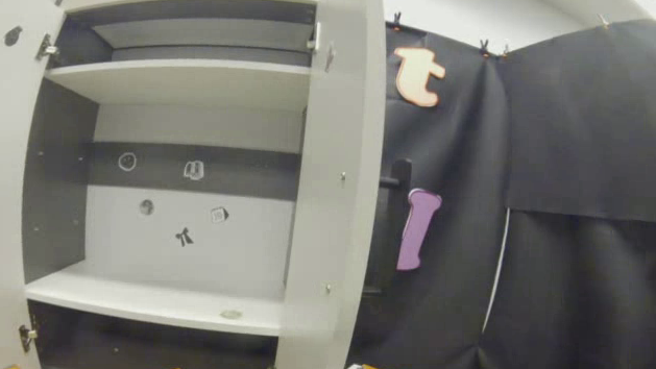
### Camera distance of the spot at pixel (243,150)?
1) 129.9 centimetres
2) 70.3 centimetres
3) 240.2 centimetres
2

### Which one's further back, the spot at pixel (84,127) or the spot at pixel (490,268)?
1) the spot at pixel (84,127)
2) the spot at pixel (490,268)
2

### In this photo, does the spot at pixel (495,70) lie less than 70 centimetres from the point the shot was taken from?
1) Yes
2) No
2

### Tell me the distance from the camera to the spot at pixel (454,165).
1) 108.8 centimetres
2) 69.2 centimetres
1

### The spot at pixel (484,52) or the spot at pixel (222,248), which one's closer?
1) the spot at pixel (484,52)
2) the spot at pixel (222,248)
2

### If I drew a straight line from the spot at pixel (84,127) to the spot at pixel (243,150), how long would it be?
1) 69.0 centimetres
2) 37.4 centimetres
2

